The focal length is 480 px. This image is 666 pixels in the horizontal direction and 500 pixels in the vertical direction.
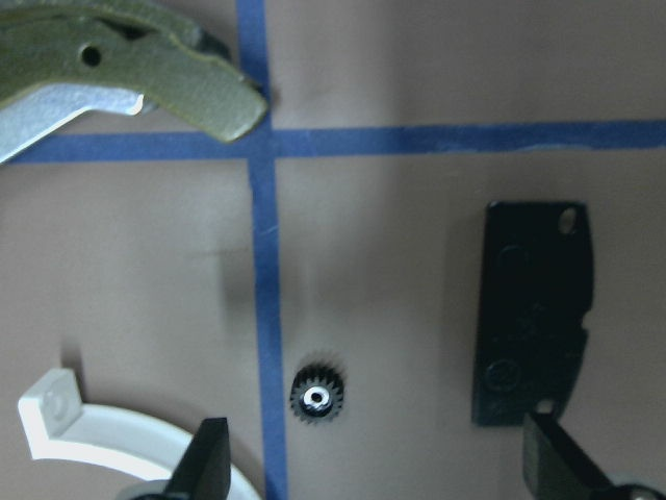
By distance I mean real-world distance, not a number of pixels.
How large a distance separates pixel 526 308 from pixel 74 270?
17.6 cm

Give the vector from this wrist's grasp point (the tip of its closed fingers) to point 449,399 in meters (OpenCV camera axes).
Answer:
(0.035, 0.004, 0.042)

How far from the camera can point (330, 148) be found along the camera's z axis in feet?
0.581

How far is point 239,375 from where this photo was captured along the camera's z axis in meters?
0.201

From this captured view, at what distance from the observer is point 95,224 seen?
0.186 meters

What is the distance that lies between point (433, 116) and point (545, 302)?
0.266 ft

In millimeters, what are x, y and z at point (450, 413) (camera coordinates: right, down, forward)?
(48, 68, 203)

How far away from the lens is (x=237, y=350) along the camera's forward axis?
0.198 metres

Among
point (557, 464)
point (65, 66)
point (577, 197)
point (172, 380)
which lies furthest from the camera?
point (172, 380)

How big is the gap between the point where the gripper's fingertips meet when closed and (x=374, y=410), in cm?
4.5

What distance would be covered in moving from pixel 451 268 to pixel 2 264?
0.177 metres

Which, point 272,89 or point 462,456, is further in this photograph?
point 462,456

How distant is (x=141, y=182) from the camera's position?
0.182 m

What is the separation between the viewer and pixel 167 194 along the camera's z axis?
182 millimetres

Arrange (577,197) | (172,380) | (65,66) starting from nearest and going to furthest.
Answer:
(65,66) → (577,197) → (172,380)

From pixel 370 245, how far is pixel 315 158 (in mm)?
39

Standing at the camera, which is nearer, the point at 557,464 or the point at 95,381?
the point at 557,464

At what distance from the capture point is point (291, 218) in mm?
184

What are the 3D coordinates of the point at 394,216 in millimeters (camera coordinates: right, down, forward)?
(22, -14, 183)

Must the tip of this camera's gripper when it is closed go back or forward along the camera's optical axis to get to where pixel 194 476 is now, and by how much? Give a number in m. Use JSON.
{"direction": "back", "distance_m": 0.048}

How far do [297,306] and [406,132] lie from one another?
79 millimetres

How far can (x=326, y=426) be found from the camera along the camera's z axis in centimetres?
20.7

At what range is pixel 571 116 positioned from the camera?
173 millimetres

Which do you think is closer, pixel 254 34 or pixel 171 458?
pixel 254 34

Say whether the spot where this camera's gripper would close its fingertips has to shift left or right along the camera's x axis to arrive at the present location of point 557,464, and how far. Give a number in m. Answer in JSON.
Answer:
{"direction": "right", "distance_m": 0.044}

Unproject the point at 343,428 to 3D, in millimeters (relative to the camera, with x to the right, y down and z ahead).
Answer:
(3, 76, 206)

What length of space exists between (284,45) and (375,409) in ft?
0.484
